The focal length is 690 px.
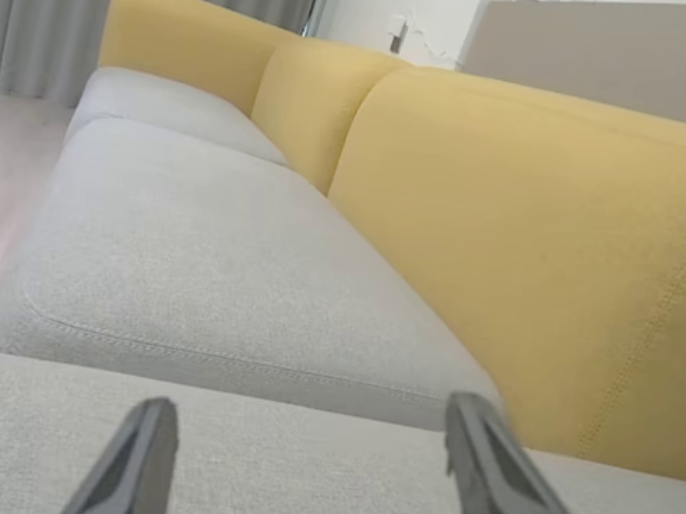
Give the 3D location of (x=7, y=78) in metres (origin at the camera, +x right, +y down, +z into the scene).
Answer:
(-1.678, -0.889, 3.470)

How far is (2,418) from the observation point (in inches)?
14.02

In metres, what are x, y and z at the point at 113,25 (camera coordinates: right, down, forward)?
(-0.913, -0.912, 2.815)

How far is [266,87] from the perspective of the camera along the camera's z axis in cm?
271.5

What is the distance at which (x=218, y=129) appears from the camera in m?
1.97

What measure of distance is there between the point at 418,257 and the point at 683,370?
1.741 feet

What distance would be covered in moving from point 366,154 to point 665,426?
972 millimetres

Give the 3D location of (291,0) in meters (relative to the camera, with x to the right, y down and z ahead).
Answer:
(-0.277, -1.323, 3.773)

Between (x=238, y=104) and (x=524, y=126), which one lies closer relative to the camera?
(x=524, y=126)

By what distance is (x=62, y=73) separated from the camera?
3.54 m

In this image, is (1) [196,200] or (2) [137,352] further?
(1) [196,200]

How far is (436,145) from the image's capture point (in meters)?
1.24

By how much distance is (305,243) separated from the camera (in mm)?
982

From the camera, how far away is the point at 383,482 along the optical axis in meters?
0.42

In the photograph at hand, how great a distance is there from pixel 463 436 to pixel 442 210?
1.07 metres

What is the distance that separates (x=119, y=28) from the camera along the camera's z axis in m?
2.80

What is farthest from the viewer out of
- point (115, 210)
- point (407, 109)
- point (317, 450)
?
point (407, 109)

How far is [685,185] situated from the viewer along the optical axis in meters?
0.73

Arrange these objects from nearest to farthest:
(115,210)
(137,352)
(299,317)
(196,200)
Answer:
(137,352) → (299,317) → (115,210) → (196,200)

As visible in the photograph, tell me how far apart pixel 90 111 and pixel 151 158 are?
2.216ft

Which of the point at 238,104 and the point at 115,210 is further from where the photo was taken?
the point at 238,104

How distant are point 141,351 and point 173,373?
35mm

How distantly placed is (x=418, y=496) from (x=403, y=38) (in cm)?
221.1
